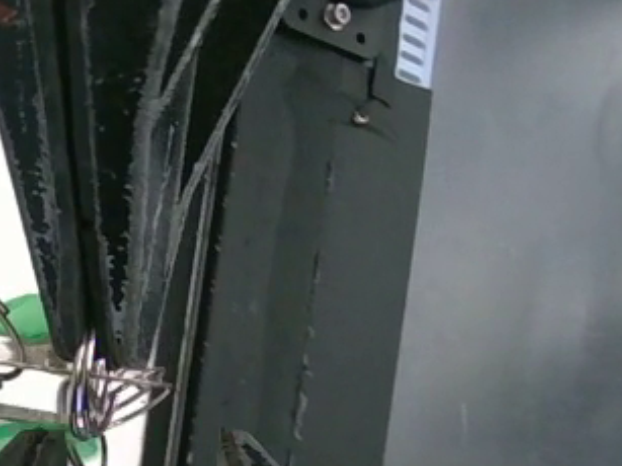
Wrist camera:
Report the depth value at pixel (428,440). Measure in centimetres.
52.6

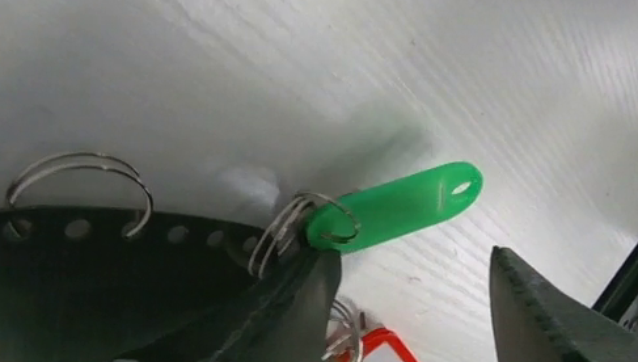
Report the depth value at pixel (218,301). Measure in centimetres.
14.1

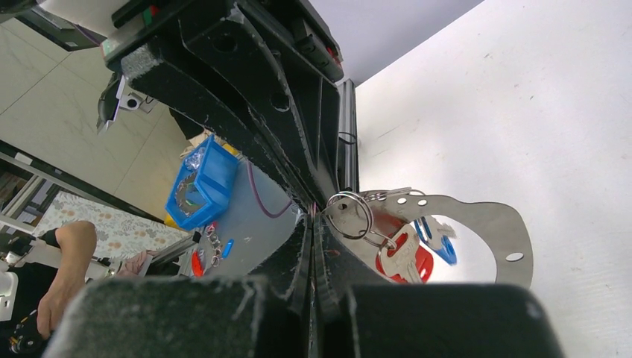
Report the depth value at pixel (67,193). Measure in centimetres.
224.2

